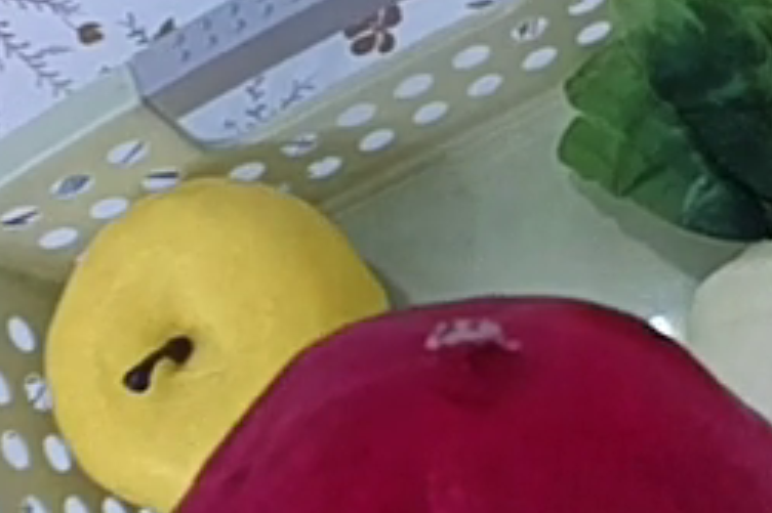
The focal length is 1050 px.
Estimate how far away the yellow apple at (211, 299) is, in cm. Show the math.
Physical size ≈ 6.9 cm
Endpoints: (67, 437), (309, 206)
Apparent size = √((309 - 67)² + (437 - 206)²) = 335 px
Distance from the camera = focal length · physical size / apparent size = 1050 · 6.9 / 335 = 21.6 cm
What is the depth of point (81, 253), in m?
0.23
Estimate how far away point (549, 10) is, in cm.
23.2
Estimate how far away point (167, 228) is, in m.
0.21
